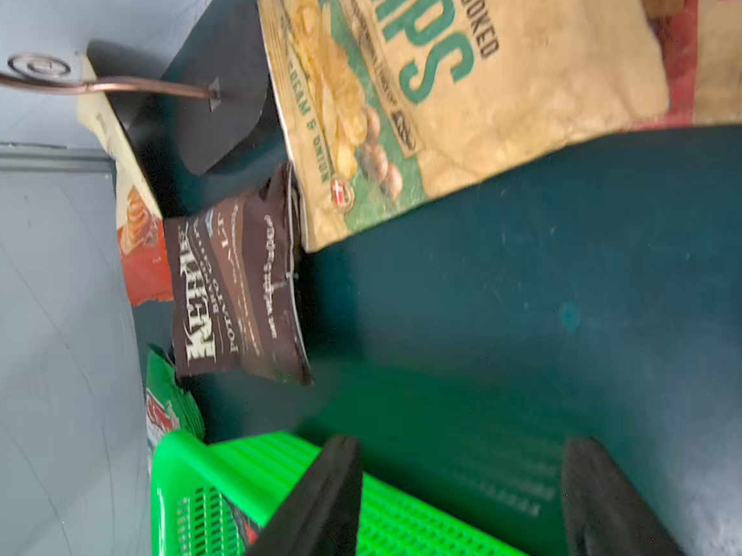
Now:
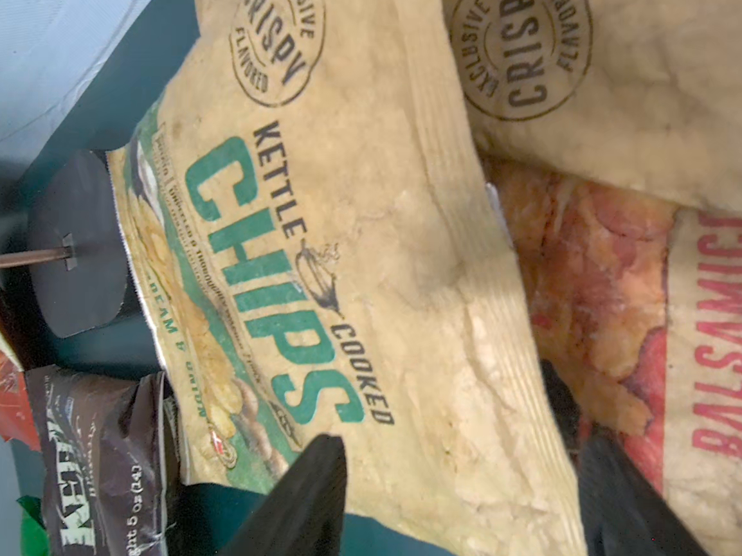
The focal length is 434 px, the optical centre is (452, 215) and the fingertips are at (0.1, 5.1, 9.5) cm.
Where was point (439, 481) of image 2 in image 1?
[533, 69]
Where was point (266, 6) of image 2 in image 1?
out of view
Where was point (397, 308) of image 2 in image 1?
out of view
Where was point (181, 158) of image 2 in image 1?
out of view
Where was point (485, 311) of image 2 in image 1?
out of view
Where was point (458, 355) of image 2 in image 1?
out of view
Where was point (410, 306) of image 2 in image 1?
out of view
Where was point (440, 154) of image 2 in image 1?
out of view
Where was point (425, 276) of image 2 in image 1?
out of view
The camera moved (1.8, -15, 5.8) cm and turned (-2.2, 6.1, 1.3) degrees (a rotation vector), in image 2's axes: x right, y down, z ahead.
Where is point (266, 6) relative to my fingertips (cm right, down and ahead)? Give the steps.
Same point in image 1: out of view, so can't triangulate
Depth ≈ 13.3 cm
Right of the camera ≈ -5.7 cm
Down from the camera ≈ -6.0 cm
Offset = (right, down, depth) - fingertips = (-5.7, -6.0, 13.3) - (0.1, 5.1, 9.5) = (-5.8, -11.1, 3.8) cm
Would closing now pinch that exact spot? no
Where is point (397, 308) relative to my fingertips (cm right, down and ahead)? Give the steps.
Same point in image 1: out of view, so can't triangulate
Depth ≈ 13.1 cm
Right of the camera ≈ -1.7 cm
Down from the camera ≈ 2.6 cm
Offset = (right, down, depth) - fingertips = (-1.7, 2.6, 13.1) - (0.1, 5.1, 9.5) = (-1.8, -2.5, 3.6) cm
Would closing now pinch that exact spot? no
